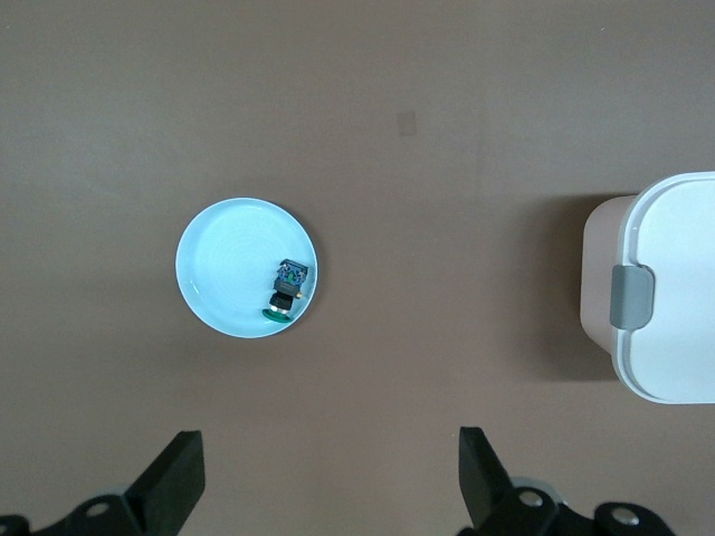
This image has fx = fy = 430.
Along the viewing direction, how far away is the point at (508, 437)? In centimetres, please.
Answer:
61.1 centimetres
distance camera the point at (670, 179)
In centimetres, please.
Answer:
41.2 centimetres
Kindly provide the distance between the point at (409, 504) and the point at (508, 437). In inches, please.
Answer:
6.9 inches
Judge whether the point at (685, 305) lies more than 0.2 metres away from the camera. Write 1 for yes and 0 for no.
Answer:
1
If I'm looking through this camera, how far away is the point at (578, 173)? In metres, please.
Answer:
0.551 metres
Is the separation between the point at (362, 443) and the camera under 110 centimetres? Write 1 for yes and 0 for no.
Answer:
1
